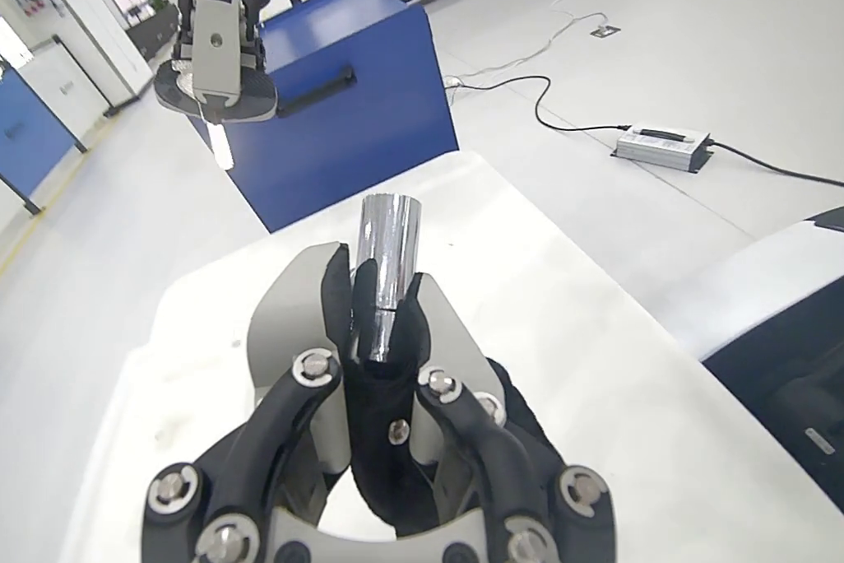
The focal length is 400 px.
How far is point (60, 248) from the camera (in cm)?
271.9
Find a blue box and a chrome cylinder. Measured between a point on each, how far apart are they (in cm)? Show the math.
Blue box: at (338, 113), depth ~ 64.7 cm
Chrome cylinder: at (389, 230), depth ~ 11.6 cm
Gap in the image plane ~ 27.5 cm
Depth gap = 64.7 - 11.6 = 53.1 cm
Distance = sqrt(gap in the image plane**2 + depth gap**2) = sqrt(27.5**2 + 53.1**2) = 59.8 cm
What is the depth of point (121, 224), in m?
2.62
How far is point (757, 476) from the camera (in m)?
0.25
